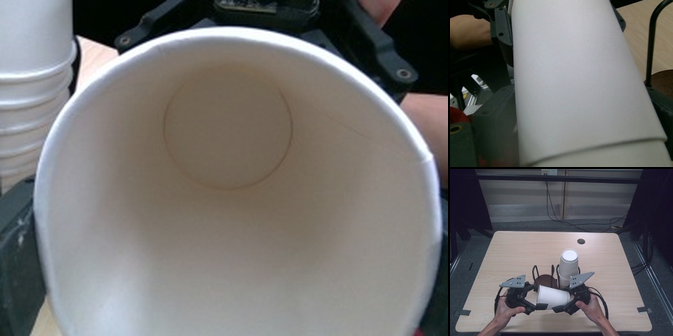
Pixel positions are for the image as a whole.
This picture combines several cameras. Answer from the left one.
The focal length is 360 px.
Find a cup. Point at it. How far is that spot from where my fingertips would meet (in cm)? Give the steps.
Where the fingertips would meet: at (206, 188), depth: about 11.4 cm
Cup: at (230, 214), depth: about 14.0 cm
Forward = object depth - fingertip depth = 14.0 - 11.4 = 2.6 cm
Right of the fingertips: about 1.2 cm
Down from the fingertips: about 1.2 cm
Straight-line distance = sqrt(forward^2 + right^2 + down^2) = sqrt(2.6^2 + 1.2^2 + 1.2^2) = 3.1 cm
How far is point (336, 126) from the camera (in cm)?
8.8
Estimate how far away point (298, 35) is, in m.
0.169
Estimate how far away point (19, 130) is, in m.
0.177
